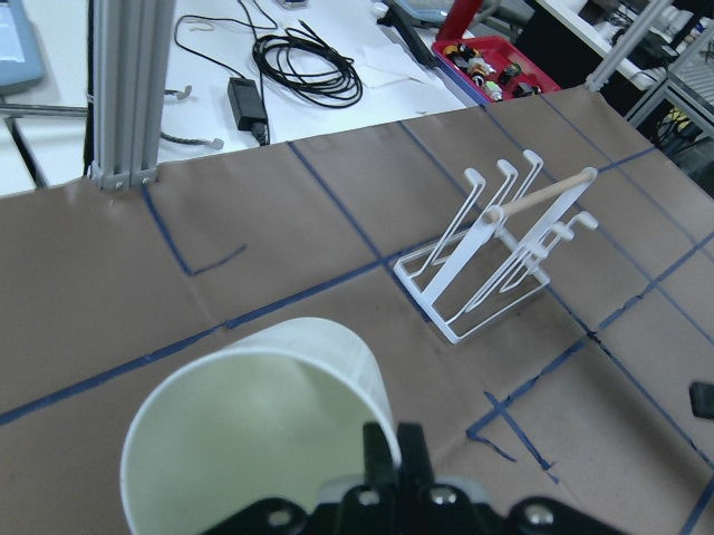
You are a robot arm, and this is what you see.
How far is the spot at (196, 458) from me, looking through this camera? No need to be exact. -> It's 7in away.
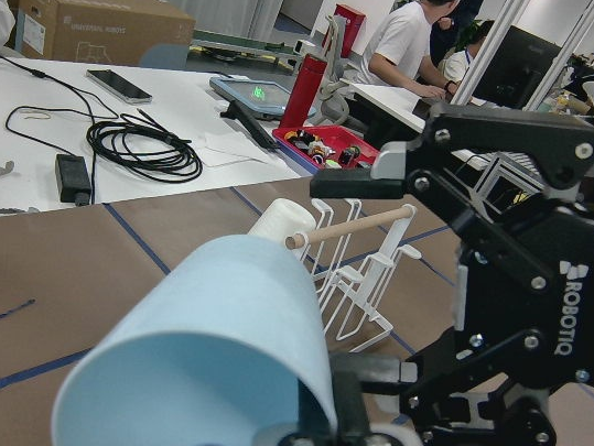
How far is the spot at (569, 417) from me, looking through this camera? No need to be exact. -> It's 28in away.
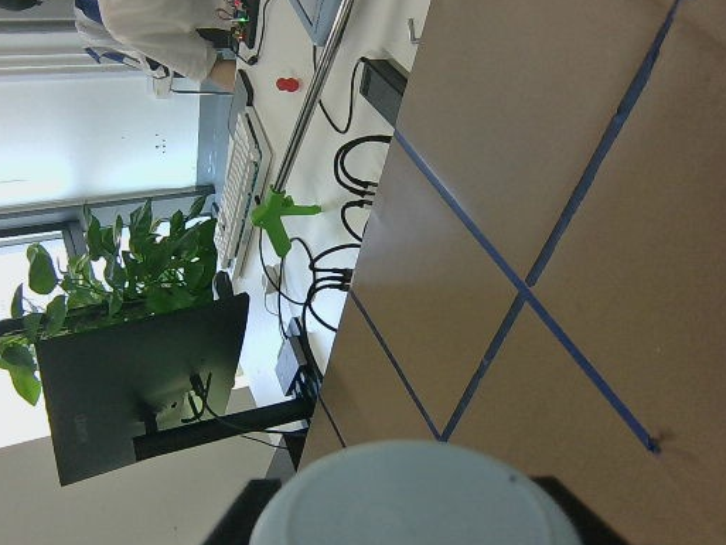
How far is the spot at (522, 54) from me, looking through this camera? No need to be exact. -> It's 20in away.
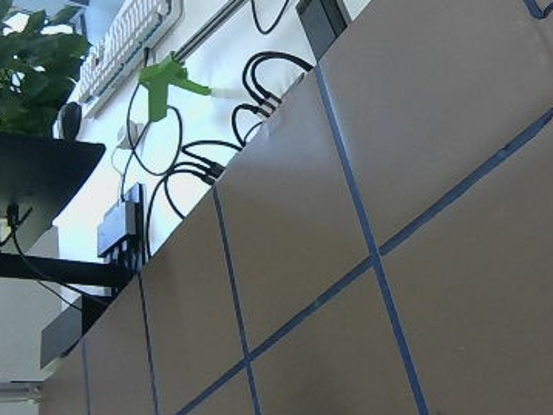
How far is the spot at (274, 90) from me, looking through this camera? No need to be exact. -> It's 38in away.
